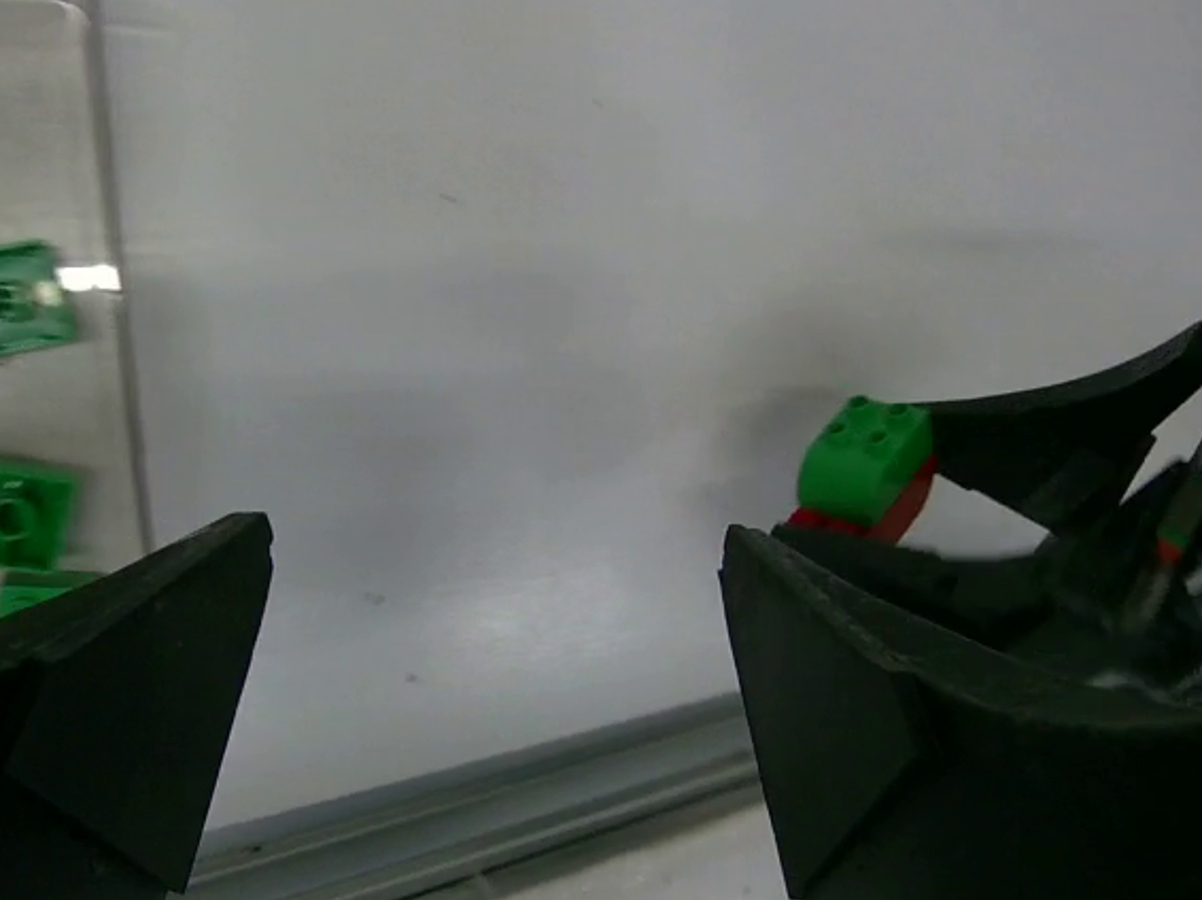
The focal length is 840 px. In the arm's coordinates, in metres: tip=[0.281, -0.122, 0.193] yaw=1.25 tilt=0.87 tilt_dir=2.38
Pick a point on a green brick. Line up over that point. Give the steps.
Green brick: pixel (871, 448)
Going straight down, the gripper lands at: (286, 437)
Error right in the picture ≈ 0.187 m
Error up in the picture ≈ -0.001 m
Picture right, in the arm's axes = (cos(yaw), sin(yaw)) = (cos(1.25), sin(1.25)) = (0.315, 0.949)
Picture up, in the arm's axes = (-sin(yaw), cos(yaw)) = (-0.949, 0.315)
Move = error right × picture right + error up × picture up = 0.187 × (0.315, 0.949) + (-0.001) × (-0.949, 0.315) = (0.060, 0.177) m
New position = tip + move = (0.281, -0.122) + (0.060, 0.177) = (0.341, 0.055) m
Distance to move = √(0.060² + 0.177²) = 0.187 m
Lined up to begin with (within 0.02 m)? 0.187 ≥ 0.02, so no
